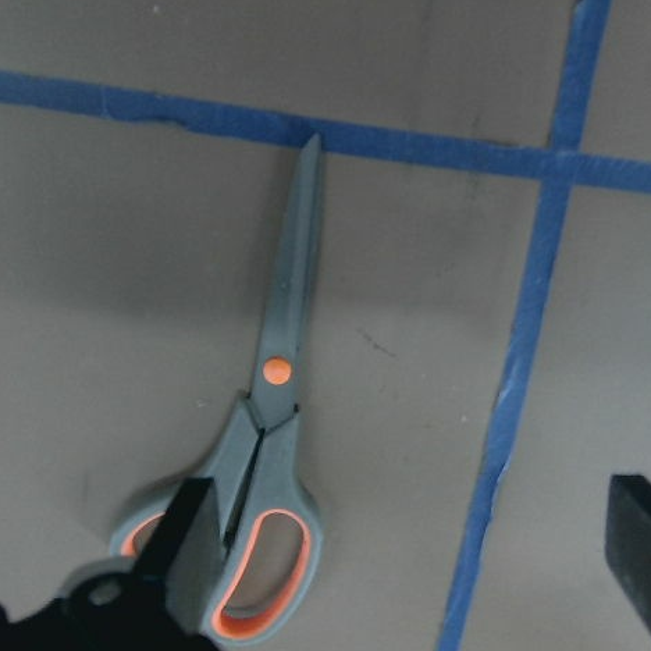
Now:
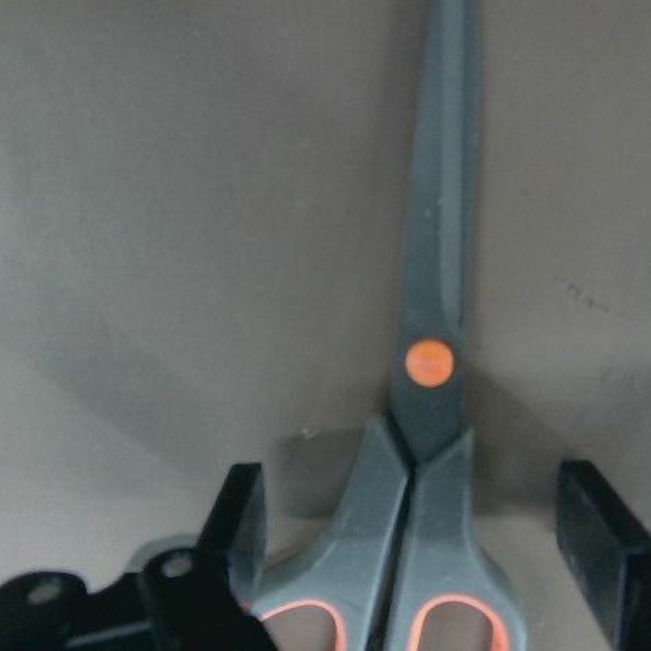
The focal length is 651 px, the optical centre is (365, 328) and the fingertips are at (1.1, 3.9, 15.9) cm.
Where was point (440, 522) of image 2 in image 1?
[275, 465]
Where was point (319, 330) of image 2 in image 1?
[213, 342]
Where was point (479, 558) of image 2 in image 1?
[297, 488]
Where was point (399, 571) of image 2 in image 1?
[249, 492]
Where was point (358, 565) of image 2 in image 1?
[223, 486]
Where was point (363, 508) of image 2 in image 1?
[229, 452]
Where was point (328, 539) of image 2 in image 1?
[205, 468]
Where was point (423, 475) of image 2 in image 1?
[267, 437]
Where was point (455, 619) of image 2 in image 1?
[281, 524]
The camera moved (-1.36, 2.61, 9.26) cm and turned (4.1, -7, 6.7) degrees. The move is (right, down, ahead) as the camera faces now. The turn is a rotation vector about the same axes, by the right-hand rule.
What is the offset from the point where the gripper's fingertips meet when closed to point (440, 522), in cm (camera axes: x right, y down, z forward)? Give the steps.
Match in image 1: (275, 465)
Lens distortion: small
Corrected for the turn = (275, 465) rotated by (-4.1, 7, -6.7) degrees = (374, 518)
Disparity in x = 374 - 440 = -66 px
Pixels from centre = 374 - 365 = 9 px
Depth = (focal length · move right - pixels from centre · move ahead) / disparity = (651 · (-1.36) - 9 · 9.26) / (-66) = (-885.36 - 83.34) / (-66) = -968.7 / (-66) = 14.7 cm
Right of the camera = (x - centre x) · depth / focal length = (440 - 365) · 14.7 / 651 = 1.7 cm
Down from the camera = (y - centre y) · depth / focal length = (522 - 328) · 14.7 / 651 = 4.4 cm
From the fingertips = (right, down, depth) - fingertips = (1.7, 4.4, 14.7) - (1.1, 3.9, 15.9) = (0.6, 0.5, -1.2) cm
Between the fingers? yes
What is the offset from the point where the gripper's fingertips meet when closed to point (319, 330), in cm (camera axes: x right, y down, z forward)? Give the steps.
Match in image 1: (213, 342)
Lens distortion: small
Corrected for the turn = (213, 342) rotated by (-4.1, 7, -6.7) degrees = (300, 401)
Disparity in y = 401 - 330 = 71 px
Pixels from centre = 401 - 328 = 73 px
Depth = (focal length · move down - pixels from centre · move ahead) / disparity = (651 · 2.61 - 73 · 9.26) / 71 = (1699.11 - 675.98) / 71 = 1023.13 / 71 = 14.4 cm
Right of the camera = (x - centre x) · depth / focal length = (319 - 365) · 14.4 / 651 = -1.0 cm
Down from the camera = (y - centre y) · depth / focal length = (330 - 328) · 14.4 / 651 = 0.0 cm
From the fingertips = (right, down, depth) - fingertips = (-1.0, 0.0, 14.4) - (1.1, 3.9, 15.9) = (-2.1, -3.9, -1.5) cm
Between the fingers? no
